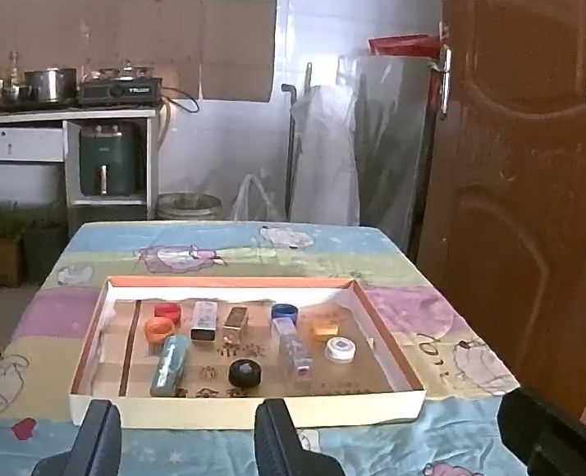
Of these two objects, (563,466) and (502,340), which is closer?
(563,466)

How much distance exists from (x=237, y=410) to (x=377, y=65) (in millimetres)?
1868

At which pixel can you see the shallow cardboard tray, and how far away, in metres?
(399, 359), 0.469 metres

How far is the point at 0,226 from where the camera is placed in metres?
1.907

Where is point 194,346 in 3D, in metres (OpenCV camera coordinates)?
(-0.097, 0.109, 0.490)

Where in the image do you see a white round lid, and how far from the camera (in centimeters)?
[339, 350], 49.4 centimeters

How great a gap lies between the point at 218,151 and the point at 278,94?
1.299ft

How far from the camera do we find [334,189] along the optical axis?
173.5 cm

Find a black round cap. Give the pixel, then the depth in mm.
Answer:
(244,373), 441 mm

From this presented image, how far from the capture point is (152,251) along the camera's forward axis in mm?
729

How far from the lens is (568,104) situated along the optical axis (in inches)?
29.91

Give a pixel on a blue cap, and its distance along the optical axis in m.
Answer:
[285,312], 0.556 m

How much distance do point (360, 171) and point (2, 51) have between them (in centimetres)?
173.1

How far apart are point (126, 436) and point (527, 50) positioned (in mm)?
947

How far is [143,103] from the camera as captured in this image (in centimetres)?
175.2

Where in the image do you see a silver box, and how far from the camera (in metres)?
[206,322], 0.512 metres

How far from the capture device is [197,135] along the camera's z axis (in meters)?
2.303

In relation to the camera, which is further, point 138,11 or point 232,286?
point 138,11

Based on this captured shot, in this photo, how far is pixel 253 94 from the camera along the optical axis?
2310mm

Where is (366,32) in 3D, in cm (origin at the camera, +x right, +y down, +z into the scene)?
(39.3, -100.4, 232.7)

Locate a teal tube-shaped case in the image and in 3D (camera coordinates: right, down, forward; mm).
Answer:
[171,367], at (-108, 117, 435)

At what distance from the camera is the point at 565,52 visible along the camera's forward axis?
0.746 m

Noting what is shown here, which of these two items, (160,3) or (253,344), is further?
(160,3)
